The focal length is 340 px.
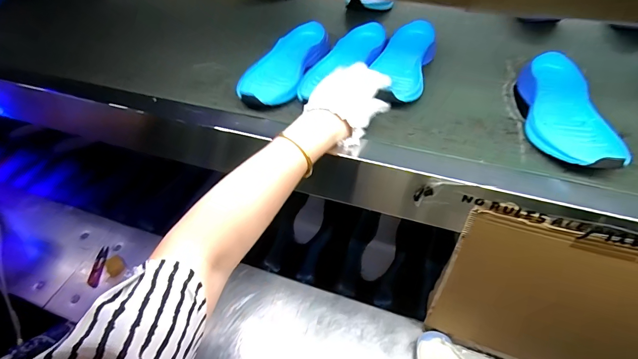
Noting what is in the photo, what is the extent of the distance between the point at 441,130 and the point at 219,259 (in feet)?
1.09

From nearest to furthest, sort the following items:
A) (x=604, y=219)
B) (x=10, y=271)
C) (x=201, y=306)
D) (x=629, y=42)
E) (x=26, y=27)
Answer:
(x=201, y=306)
(x=604, y=219)
(x=629, y=42)
(x=10, y=271)
(x=26, y=27)

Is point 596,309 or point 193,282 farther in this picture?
point 596,309

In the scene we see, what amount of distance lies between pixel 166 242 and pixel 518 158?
0.41 metres

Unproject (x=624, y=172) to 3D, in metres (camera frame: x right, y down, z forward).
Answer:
(0.362, -0.008, 0.399)

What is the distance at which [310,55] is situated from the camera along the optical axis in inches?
22.41

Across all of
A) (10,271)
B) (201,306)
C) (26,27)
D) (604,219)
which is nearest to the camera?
(201,306)

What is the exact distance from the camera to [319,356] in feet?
2.19

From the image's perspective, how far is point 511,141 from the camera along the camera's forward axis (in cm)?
44.1

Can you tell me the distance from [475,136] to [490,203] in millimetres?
100

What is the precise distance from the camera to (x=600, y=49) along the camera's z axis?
642mm

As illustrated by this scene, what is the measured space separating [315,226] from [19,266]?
2.422 feet

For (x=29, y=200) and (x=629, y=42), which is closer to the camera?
(x=629, y=42)

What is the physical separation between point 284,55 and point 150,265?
0.42 m

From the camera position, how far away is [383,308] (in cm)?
73.0

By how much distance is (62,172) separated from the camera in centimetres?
112.0

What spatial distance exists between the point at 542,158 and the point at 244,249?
372mm

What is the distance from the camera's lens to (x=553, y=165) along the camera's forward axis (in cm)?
40.9

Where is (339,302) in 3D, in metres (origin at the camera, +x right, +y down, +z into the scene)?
(0.044, 0.269, 0.739)

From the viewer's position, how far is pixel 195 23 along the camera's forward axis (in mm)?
1114

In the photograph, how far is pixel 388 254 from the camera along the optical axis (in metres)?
0.83

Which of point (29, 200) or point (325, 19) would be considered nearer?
point (325, 19)

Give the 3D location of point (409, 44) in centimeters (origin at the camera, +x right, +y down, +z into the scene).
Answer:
(15.1, -22.6, 56.4)
